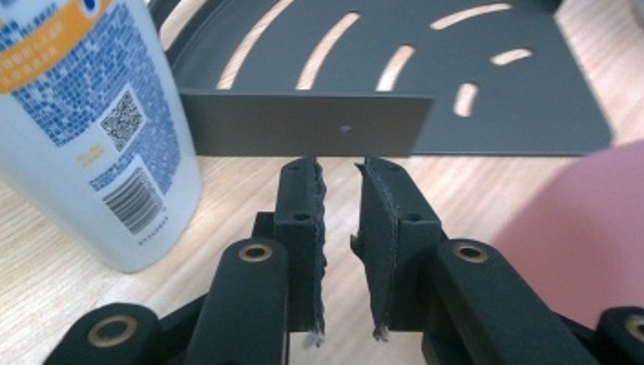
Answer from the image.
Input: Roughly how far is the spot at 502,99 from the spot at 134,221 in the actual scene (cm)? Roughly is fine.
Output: 18 cm
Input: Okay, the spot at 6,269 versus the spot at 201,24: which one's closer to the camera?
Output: the spot at 6,269
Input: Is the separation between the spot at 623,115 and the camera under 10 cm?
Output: no
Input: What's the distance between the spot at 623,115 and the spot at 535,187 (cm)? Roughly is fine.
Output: 7 cm
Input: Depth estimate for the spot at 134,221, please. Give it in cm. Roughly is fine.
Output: 13 cm
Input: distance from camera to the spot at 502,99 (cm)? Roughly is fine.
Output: 21 cm
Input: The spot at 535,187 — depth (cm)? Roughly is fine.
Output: 18 cm
